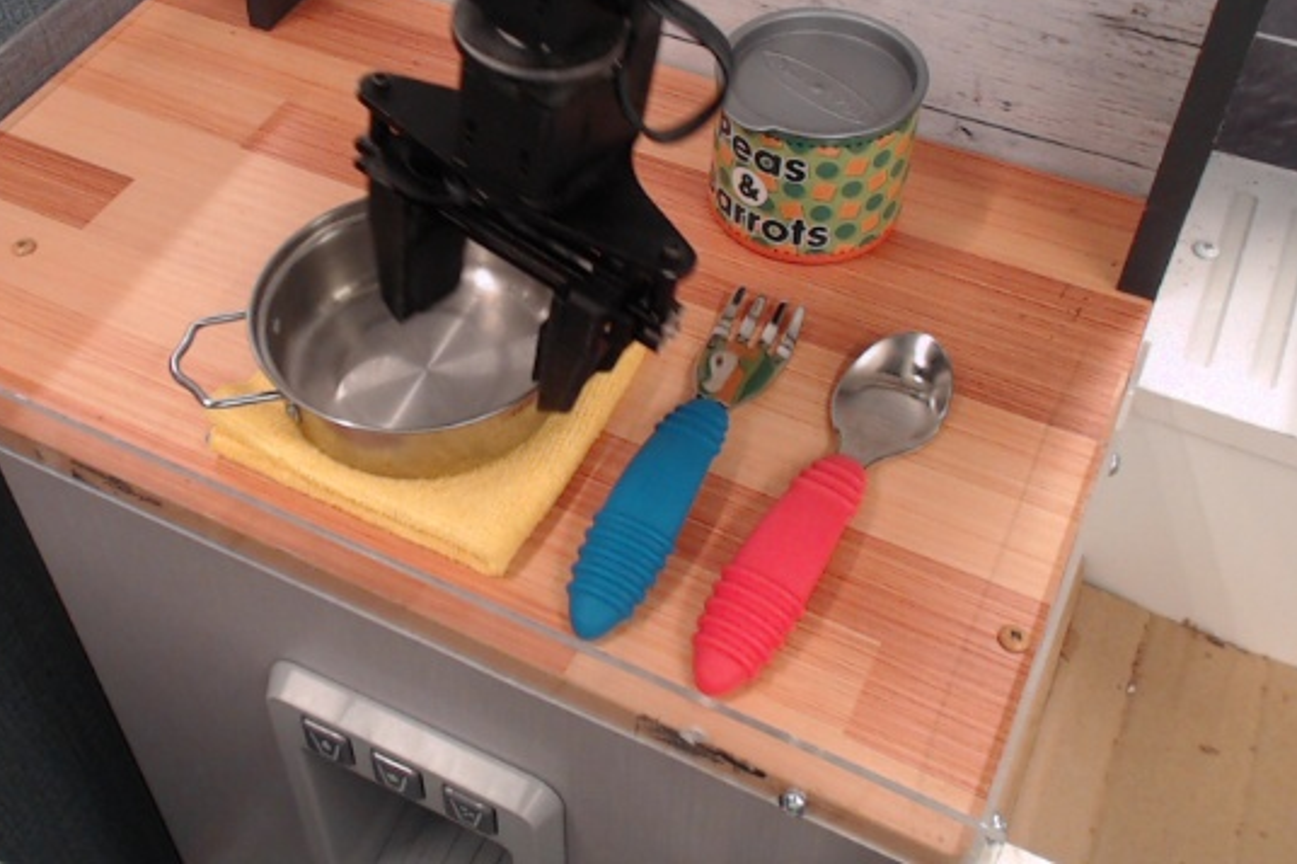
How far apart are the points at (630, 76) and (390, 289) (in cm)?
9.6
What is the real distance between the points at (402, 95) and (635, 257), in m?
0.079
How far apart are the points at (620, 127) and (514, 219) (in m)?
0.037
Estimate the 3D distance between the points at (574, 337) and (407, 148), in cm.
6.7
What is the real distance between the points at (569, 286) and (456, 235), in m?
0.061
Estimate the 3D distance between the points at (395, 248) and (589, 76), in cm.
9.1
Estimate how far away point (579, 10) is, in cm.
31.8
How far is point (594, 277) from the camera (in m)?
0.363
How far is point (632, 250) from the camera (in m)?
0.350
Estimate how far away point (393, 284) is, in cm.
40.6
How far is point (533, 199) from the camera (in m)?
0.354
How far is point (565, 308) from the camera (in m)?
0.363
